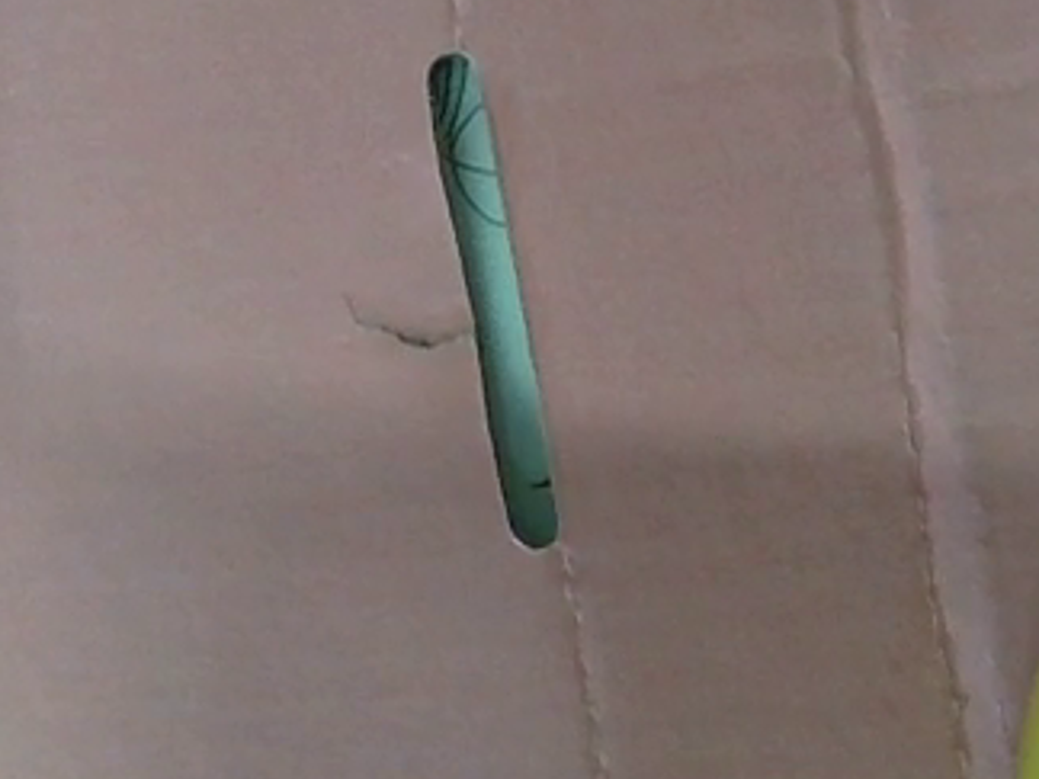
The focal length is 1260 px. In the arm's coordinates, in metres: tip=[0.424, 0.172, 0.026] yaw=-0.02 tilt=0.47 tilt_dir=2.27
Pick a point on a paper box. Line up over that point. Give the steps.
Paper box: at (11, 104)
Spot straight below the gripper: (529, 638)
Gap right in the image: about -0.048 m
Gap up in the image: about 0.045 m
Image right, in the arm's axes = (cos(yaw), sin(yaw)) = (cos(-0.02), sin(-0.02)) = (1.000, -0.020)
Image up, in the arm's axes = (-sin(yaw), cos(yaw)) = (0.020, 1.000)
Move = gap right * image right + gap up * image up = -0.048 * (1.000, -0.020) + 0.045 * (0.020, 1.000) = (-0.047, 0.046) m
Goal = tip + move = (0.424, 0.172) + (-0.047, 0.046) = (0.377, 0.218) m
Length of the move = sqrt((-0.047)^2 + 0.046^2) = 0.066 m
Lined up before the move (within 0.02 m)? 0.066 >= 0.02, so no
